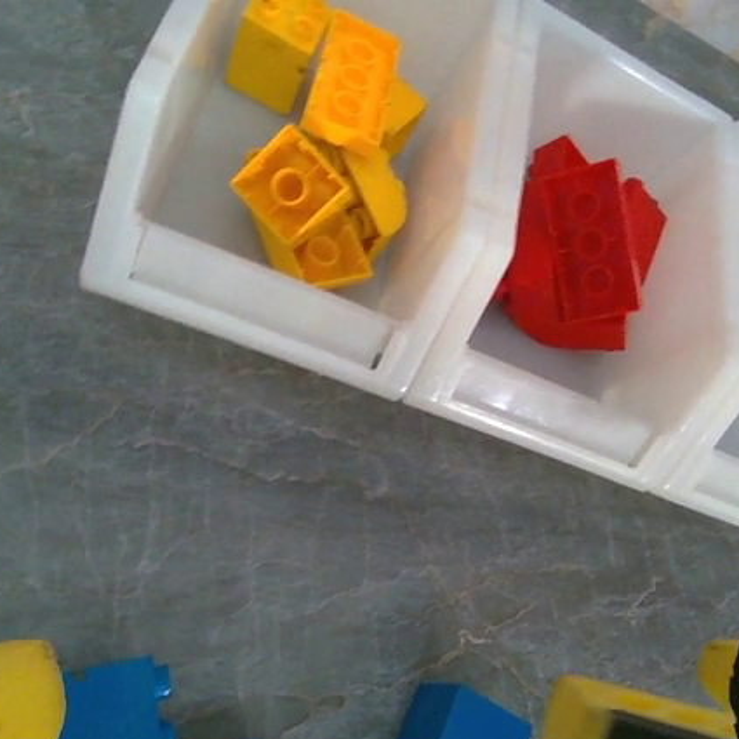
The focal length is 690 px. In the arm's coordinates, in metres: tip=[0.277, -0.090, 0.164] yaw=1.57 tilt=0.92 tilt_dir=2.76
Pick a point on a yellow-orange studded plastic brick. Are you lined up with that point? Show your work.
Yellow-orange studded plastic brick: at (350, 94)
Going straight down, the gripper lands at: (187, 683)
Gap right in the image: about 0.033 m
Gap up in the image: about 0.221 m
Image right, in the arm's axes = (cos(yaw), sin(yaw)) = (cos(1.57), sin(1.57)) = (0.001, 1.000)
Image up, in the arm's axes = (-sin(yaw), cos(yaw)) = (-1.000, 0.001)
Move = gap right * image right + gap up * image up = 0.033 * (0.001, 1.000) + 0.221 * (-1.000, 0.001) = (-0.221, 0.033) m
New position = tip + move = (0.277, -0.090) + (-0.221, 0.033) = (0.056, -0.057) m
Length of the move = sqrt((-0.221)^2 + 0.033^2) = 0.223 m
Lined up (within 0.02 m)? 0.223 >= 0.02, so no
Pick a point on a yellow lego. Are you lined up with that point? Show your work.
Yellow lego: at (280, 33)
Going straight down, the gripper lands at: (187, 683)
Gap right in the image: about 0.004 m
Gap up in the image: about 0.248 m
Image right, in the arm's axes = (cos(yaw), sin(yaw)) = (cos(1.57), sin(1.57)) = (0.001, 1.000)
Image up, in the arm's axes = (-sin(yaw), cos(yaw)) = (-1.000, 0.001)
Move = gap right * image right + gap up * image up = 0.004 * (0.001, 1.000) + 0.248 * (-1.000, 0.001) = (-0.248, 0.004) m
New position = tip + move = (0.277, -0.090) + (-0.248, 0.004) = (0.029, -0.086) m
Length of the move = sqrt((-0.248)^2 + 0.004^2) = 0.248 m
Lined up (within 0.02 m)? 0.248 >= 0.02, so no
